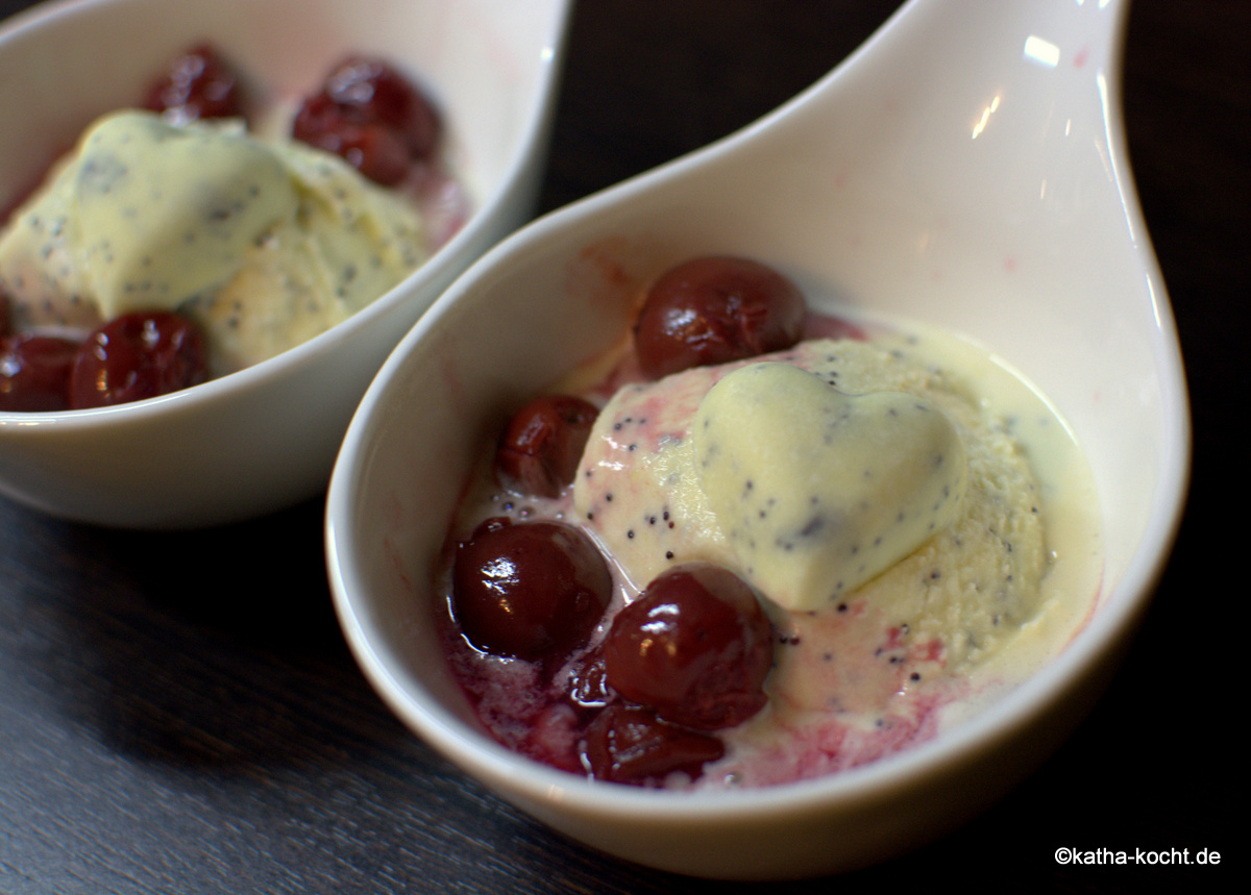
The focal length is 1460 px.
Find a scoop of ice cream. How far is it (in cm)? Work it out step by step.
Position in the image: (907, 593)
Opposite edges: (584, 454), (1046, 555)
Apparent size = sqrt((1046 - 584)**2 + (555 - 454)**2) = 473 px
Real size ~ 5.5 cm
Depth = focal length * real size / apparent size = 1460 * 5.5 / 473 = 17.0 cm
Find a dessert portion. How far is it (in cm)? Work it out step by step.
Position in the image: (765, 548)
Opposite edges: (440, 623), (1081, 473)
Apparent size = sqrt((1081 - 440)**2 + (623 - 473)**2) = 658 px
Real size ~ 7.4 cm
Depth = focal length * real size / apparent size = 1460 * 7.4 / 658 = 16.4 cm
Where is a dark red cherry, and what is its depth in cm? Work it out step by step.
Position in the image: (715, 315)
Opposite edges: (634, 333), (802, 295)
Apparent size = sqrt((802 - 634)**2 + (333 - 295)**2) = 172 px
Real size ~ 2.2 cm
Depth = focal length * real size / apparent size = 1460 * 2.2 / 172 = 18.7 cm
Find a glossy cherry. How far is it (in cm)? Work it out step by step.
Position in the image: (692, 648)
Opposite edges: (612, 625), (768, 670)
Apparent size = sqrt((768 - 612)**2 + (670 - 625)**2) = 162 px
Real size ~ 1.7 cm
Depth = focal length * real size / apparent size = 1460 * 1.7 / 162 = 15.3 cm
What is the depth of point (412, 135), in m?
0.245
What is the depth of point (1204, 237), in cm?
21.7
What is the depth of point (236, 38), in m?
0.256
